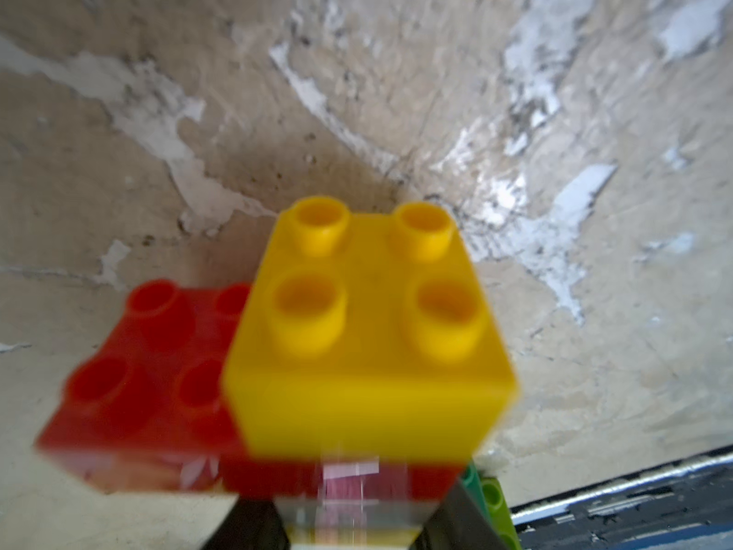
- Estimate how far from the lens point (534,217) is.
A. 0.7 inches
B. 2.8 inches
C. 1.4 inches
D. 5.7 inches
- B
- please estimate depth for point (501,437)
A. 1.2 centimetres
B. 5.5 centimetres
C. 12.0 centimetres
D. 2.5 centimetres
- C
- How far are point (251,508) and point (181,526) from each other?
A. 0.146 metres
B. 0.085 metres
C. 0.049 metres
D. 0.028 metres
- A
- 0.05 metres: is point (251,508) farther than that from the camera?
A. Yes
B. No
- A
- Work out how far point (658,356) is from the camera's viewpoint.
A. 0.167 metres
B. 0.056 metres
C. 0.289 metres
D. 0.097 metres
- D
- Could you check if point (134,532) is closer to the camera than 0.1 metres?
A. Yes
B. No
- B
